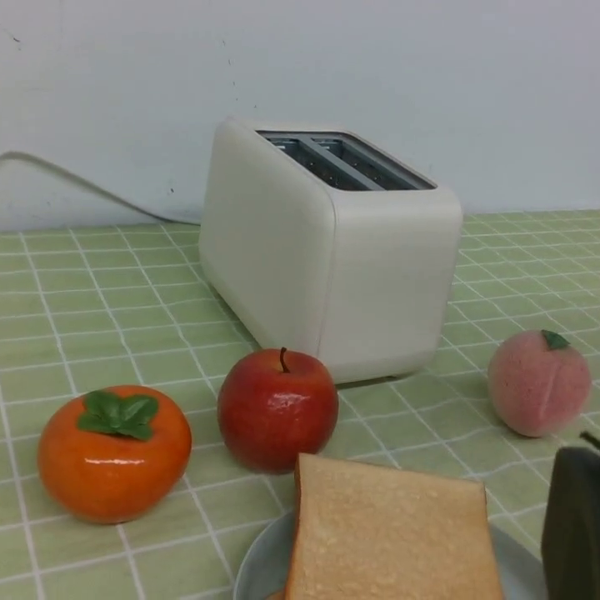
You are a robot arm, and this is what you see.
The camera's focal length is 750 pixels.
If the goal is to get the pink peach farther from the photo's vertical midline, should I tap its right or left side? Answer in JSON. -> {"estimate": "left"}
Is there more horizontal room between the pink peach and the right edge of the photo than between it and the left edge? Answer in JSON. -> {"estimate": "no"}
